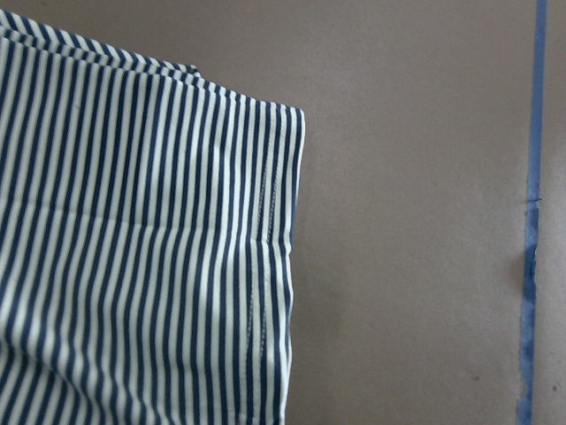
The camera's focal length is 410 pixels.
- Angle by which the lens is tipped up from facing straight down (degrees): 21
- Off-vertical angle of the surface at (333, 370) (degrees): 90
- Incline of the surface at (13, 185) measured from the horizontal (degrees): 3
